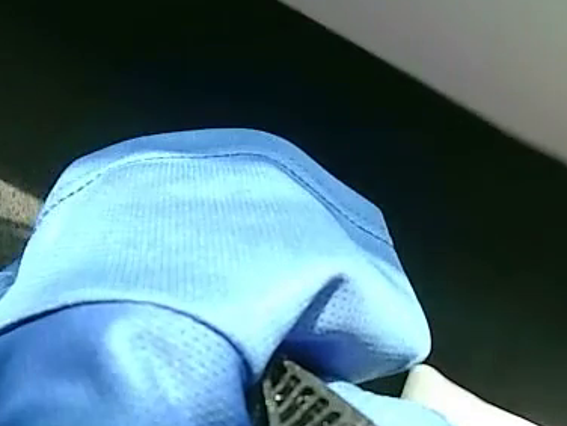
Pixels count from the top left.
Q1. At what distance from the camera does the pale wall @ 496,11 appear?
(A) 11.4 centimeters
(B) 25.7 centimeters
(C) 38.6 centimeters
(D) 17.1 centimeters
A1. (C)

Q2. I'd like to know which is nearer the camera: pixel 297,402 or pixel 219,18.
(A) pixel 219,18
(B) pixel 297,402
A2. (B)

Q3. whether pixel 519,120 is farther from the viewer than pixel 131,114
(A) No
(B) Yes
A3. (B)

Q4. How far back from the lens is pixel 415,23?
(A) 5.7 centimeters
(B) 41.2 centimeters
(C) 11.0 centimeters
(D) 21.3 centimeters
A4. (B)

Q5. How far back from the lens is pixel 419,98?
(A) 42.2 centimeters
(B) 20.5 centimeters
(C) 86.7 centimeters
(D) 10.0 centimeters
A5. (A)

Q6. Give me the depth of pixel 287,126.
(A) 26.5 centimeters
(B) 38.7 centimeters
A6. (B)

